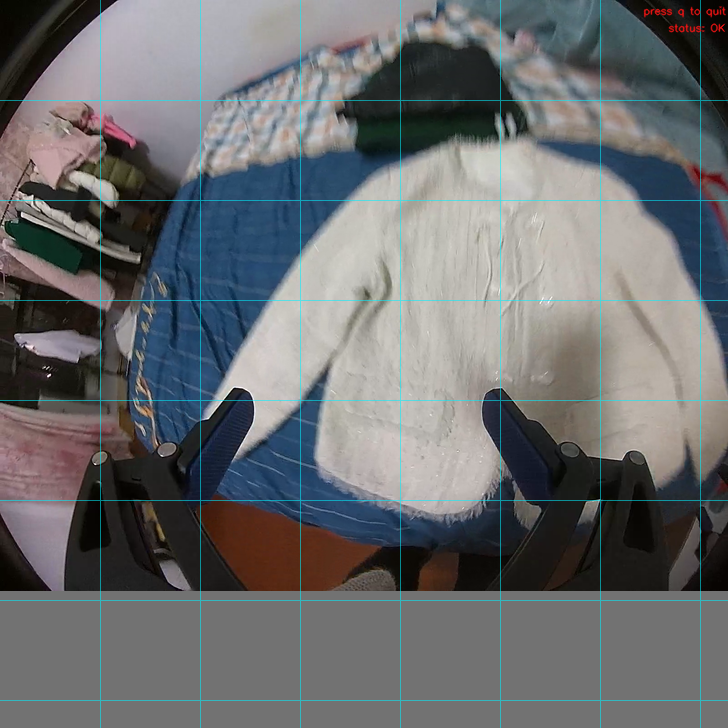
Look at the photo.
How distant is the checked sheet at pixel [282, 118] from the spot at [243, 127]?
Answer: 17.1 cm
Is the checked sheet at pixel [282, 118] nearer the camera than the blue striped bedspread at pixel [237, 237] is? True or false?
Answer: False
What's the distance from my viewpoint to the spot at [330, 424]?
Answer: 32.0 cm
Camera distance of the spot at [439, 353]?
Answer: 31.8 cm
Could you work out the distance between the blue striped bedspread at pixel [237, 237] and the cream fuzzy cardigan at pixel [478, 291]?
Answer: 46.5 cm
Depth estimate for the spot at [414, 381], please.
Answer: 31.8 cm
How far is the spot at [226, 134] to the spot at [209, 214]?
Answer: 36.0 cm
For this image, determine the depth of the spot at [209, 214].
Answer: 58.7 cm
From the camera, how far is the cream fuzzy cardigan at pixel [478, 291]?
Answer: 32.1 cm
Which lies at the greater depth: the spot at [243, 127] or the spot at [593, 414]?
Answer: The spot at [243, 127]
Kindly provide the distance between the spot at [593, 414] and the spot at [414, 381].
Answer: 22.5 cm
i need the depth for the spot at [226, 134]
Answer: 69.9 cm
